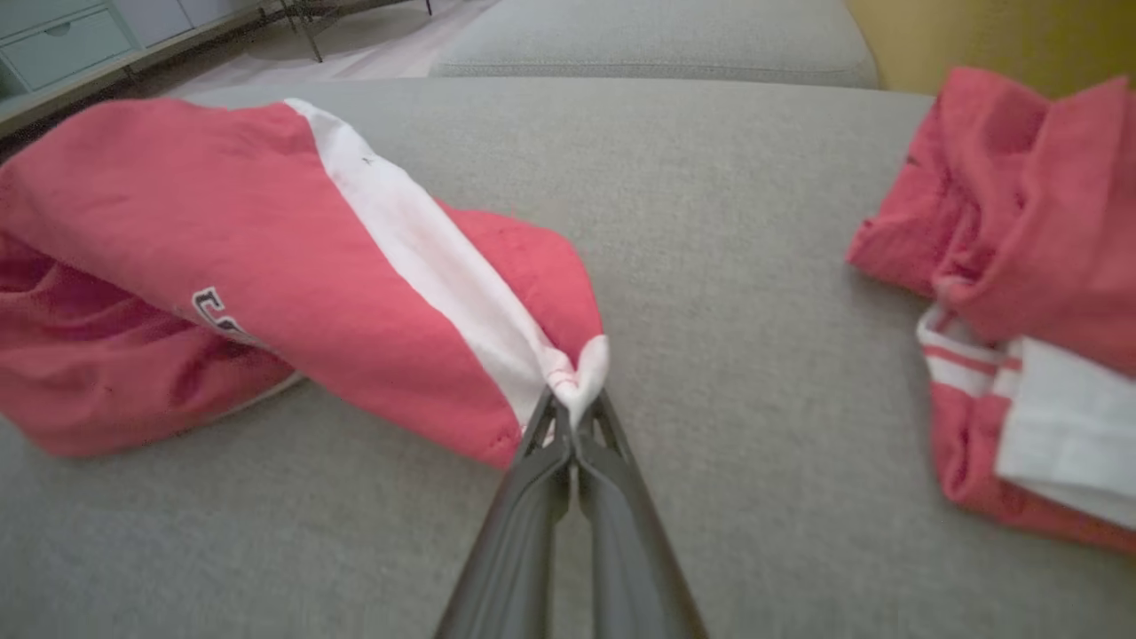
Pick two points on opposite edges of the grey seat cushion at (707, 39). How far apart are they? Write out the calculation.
Actual size ≈ 52.8 cm
Edges: (462, 33), (864, 44)
Size in the image = √((864 - 462)² + (44 - 33)²) = 402 px
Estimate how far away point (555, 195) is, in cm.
21.8
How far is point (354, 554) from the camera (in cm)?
12.8
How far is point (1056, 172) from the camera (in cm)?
12.2
